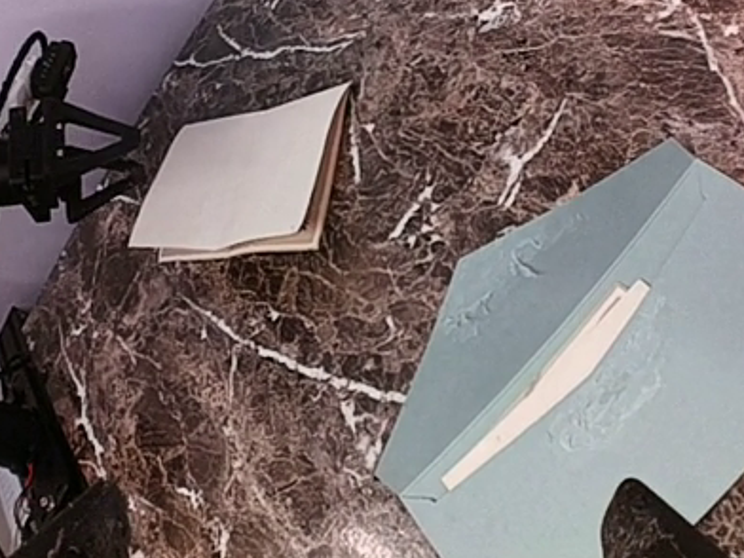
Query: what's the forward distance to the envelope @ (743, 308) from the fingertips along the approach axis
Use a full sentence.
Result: The along-axis distance from the fingertips to the envelope works out to 13.3 centimetres.
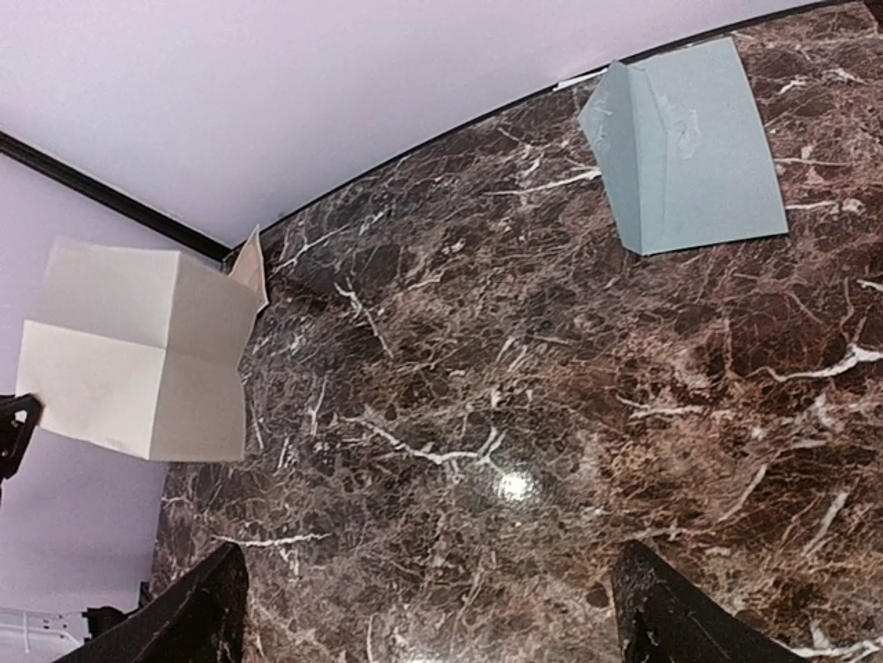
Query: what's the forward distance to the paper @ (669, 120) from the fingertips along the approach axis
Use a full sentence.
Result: The along-axis distance from the fingertips to the paper @ (669, 120) works out to 31.6 centimetres.
